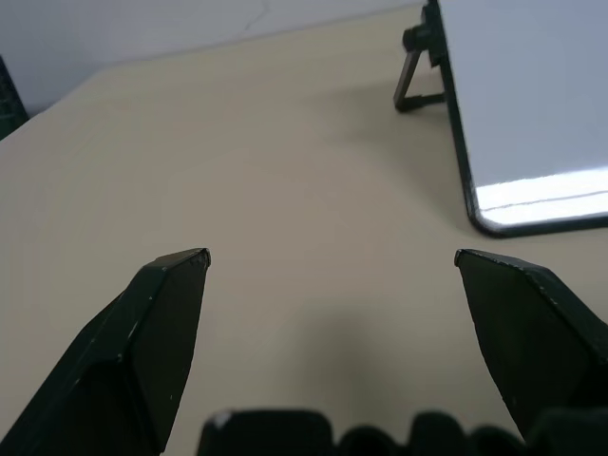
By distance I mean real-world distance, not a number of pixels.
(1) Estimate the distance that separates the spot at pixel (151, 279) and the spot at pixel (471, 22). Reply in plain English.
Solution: Straight line: 0.207 meters.
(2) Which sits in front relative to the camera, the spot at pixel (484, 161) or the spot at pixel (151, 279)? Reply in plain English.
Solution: The spot at pixel (151, 279) is nearer the lens.
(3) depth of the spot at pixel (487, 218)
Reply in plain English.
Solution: It's about 0.175 meters away.
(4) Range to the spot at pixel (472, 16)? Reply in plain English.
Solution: The camera is 0.195 meters from the spot at pixel (472, 16).
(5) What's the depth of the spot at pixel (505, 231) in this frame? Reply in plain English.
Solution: It's about 0.173 meters away.
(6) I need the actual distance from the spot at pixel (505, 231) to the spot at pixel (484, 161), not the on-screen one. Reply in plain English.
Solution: 0.035 meters or so.
